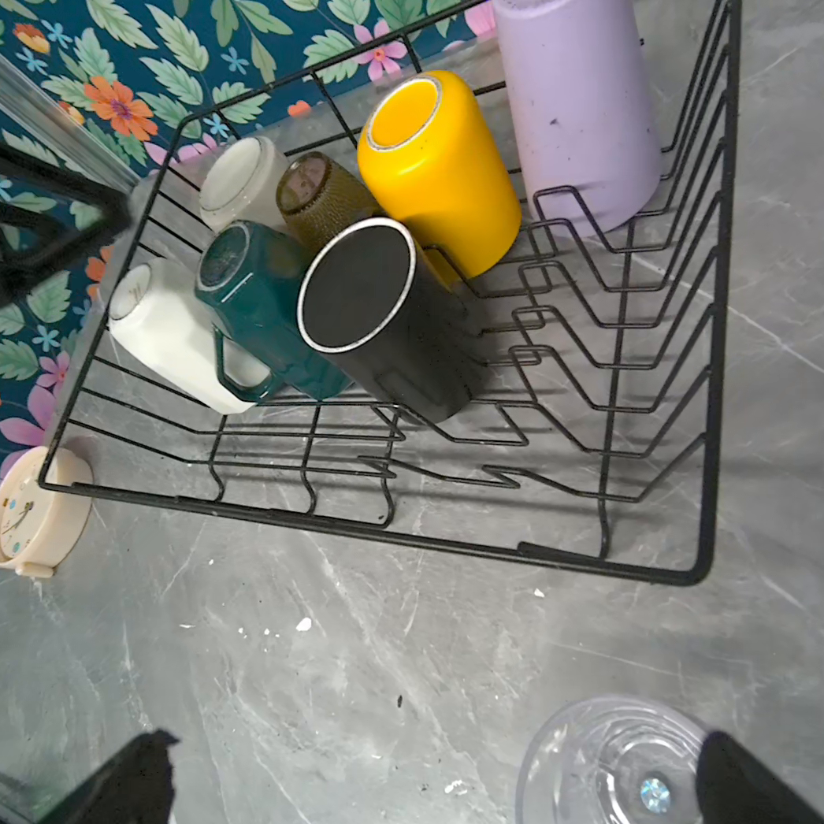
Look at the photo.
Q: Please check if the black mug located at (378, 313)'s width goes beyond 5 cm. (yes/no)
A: yes
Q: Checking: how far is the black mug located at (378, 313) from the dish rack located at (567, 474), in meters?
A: I get 0.148 m.
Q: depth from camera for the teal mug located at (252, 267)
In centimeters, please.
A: That's 32.1 cm.
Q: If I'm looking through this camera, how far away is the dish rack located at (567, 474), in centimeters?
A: The dish rack located at (567, 474) sits about 33.0 cm away.
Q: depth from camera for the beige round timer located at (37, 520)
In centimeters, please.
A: 54.8 cm from the camera.
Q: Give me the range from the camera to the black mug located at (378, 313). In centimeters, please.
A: Approximately 27.5 cm.
